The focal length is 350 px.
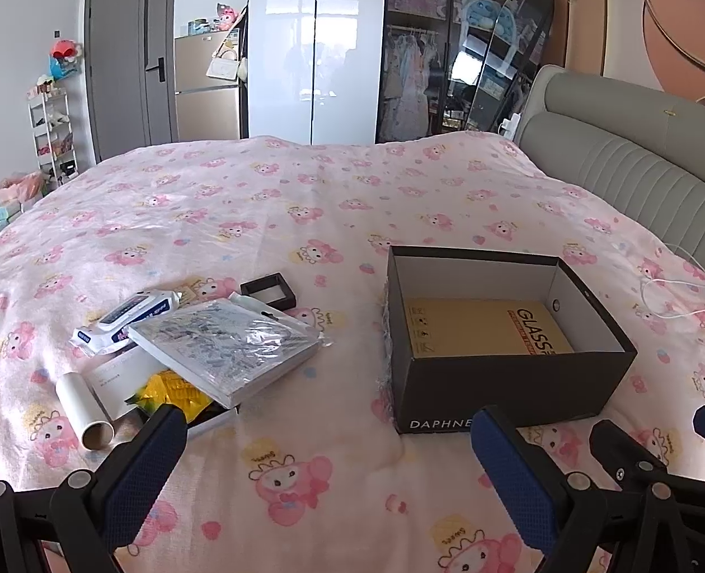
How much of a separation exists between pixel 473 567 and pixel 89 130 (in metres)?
3.399

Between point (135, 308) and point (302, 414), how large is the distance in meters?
0.267

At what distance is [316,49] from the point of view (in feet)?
5.387

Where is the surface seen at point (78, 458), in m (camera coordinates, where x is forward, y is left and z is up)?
(0.235, 0.278, -0.173)

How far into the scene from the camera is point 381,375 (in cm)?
41.1

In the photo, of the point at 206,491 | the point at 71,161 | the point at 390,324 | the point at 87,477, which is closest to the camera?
the point at 87,477

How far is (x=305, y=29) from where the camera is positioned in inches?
61.67

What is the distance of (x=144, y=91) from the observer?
2.027 metres

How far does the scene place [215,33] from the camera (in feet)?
5.152

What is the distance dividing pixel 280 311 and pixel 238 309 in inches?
2.32

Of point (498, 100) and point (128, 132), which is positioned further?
point (128, 132)

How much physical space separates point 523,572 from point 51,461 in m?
0.476

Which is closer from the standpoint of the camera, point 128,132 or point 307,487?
point 307,487

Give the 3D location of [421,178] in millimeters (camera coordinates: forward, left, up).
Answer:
(1082, -230, 357)

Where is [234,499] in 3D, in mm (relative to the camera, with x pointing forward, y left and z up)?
(250, 103, -190)

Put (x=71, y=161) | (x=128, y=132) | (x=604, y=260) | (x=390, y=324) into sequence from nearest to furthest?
(x=390, y=324), (x=604, y=260), (x=71, y=161), (x=128, y=132)

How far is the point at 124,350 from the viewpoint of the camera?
0.367m

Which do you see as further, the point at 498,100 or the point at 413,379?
the point at 498,100

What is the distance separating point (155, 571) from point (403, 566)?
0.210 meters

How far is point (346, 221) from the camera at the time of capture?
76.5 centimetres

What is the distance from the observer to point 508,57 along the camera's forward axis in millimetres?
1672

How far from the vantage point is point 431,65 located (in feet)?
5.711

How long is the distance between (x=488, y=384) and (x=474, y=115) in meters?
2.107
